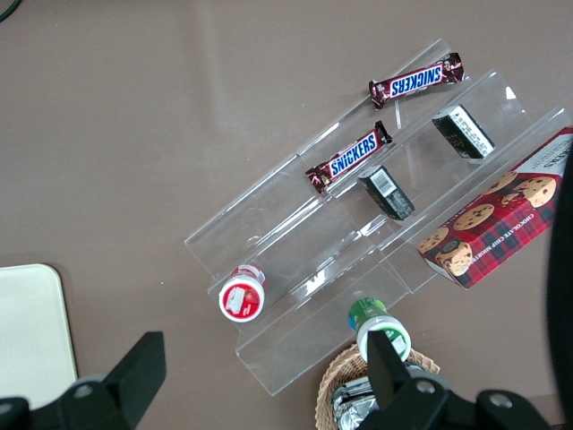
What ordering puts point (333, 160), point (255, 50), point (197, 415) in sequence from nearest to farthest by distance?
point (333, 160)
point (255, 50)
point (197, 415)

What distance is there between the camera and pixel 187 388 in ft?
2.020

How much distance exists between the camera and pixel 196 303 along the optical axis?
0.601 m

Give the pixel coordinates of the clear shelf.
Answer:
[358, 242]

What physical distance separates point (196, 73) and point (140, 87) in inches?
3.58

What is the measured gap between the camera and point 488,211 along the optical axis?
1.276ft

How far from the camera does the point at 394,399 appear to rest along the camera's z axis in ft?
0.315

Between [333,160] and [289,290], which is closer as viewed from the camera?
[333,160]

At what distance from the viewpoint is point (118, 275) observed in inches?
23.37

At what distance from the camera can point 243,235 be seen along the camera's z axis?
0.587 m

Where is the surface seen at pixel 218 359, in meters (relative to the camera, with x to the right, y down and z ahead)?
(-0.125, 0.253, 0.611)

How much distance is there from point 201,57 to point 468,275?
48.8 cm

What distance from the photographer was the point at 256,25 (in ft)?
1.829

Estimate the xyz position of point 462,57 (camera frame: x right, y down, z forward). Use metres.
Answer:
(0.274, -0.249, 0.576)

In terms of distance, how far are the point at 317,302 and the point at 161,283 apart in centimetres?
27.0

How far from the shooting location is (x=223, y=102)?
1.873 ft

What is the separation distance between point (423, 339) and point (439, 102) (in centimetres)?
39.6
